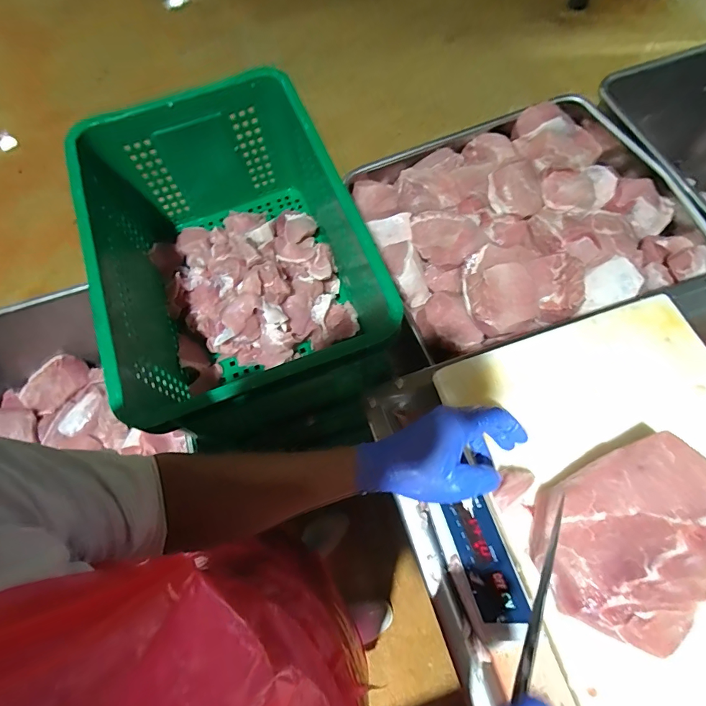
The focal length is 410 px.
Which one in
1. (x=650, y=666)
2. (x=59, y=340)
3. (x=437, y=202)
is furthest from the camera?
(x=59, y=340)

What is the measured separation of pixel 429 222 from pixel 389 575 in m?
1.036

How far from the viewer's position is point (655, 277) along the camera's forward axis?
0.870 metres

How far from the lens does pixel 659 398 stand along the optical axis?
0.449 m

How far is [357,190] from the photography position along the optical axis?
3.338ft

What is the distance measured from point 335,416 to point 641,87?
49.89 inches

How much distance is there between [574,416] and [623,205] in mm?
739

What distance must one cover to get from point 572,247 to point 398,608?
1.122 metres

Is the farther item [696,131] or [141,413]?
[696,131]

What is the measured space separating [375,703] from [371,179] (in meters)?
1.443

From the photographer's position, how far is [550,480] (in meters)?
0.415

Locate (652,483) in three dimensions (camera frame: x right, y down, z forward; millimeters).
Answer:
(268, 117, 364)

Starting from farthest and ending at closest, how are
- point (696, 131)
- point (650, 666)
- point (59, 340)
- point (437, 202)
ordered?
point (696, 131), point (59, 340), point (437, 202), point (650, 666)

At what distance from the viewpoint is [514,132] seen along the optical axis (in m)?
1.071

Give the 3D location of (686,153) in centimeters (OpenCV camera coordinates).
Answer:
(119.4, -71.3, 145.6)

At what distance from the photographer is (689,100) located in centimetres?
125.1

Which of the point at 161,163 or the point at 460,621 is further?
the point at 161,163

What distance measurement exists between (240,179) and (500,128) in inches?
28.19

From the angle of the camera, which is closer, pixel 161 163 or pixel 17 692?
pixel 17 692

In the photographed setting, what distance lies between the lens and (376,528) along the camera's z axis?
4.116 feet

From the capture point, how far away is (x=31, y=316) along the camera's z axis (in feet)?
3.053

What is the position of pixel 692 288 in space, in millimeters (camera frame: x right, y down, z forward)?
(569, -109, 682)

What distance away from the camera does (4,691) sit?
11.8cm
